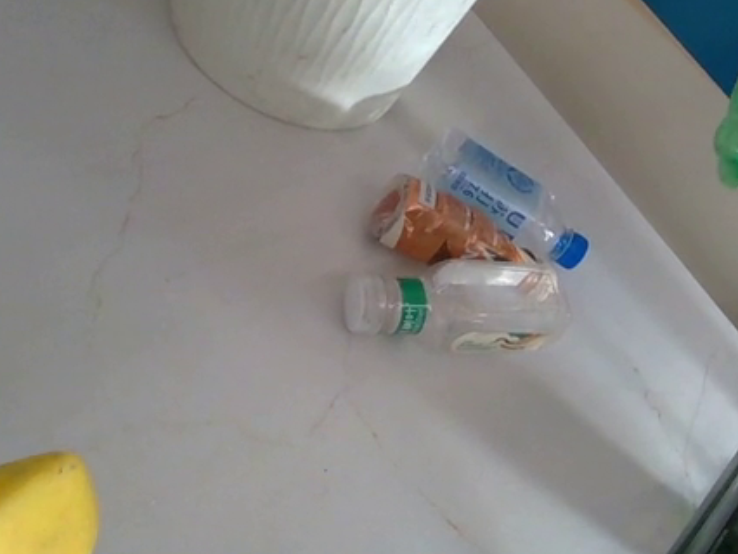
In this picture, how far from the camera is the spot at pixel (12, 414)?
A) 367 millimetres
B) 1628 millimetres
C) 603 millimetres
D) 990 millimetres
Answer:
A
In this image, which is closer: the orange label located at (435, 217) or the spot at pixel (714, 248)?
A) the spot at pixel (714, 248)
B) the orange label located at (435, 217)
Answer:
B
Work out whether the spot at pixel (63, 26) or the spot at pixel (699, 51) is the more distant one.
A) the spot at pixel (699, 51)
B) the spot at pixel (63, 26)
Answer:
A
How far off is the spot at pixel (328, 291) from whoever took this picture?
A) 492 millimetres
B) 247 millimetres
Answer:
A
